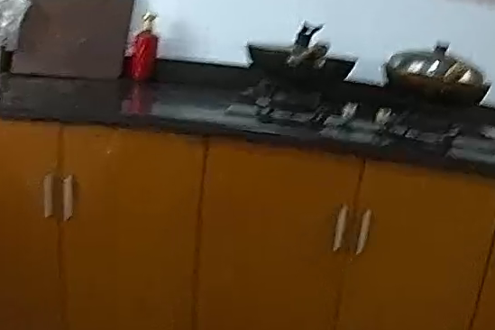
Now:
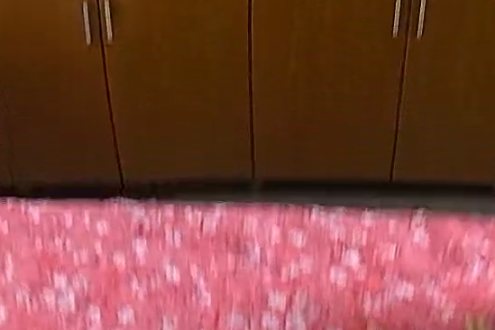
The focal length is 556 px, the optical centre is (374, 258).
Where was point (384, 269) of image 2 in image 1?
out of view
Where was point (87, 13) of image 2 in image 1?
[48, 186]
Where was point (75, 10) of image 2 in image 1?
[38, 181]
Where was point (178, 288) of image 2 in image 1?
out of view
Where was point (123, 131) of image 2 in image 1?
[72, 306]
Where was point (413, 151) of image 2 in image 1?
out of view
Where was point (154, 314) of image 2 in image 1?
out of view
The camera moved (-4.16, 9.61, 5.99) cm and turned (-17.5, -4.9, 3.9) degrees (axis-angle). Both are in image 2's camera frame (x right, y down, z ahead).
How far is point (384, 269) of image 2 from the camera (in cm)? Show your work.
Match in image 1: out of view, so can't triangulate
Depth ≈ 35.0 cm
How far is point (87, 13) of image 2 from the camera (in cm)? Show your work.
Match in image 1: (48, 186)
Lens distortion: too large to triangulate
Depth ≈ 110.9 cm
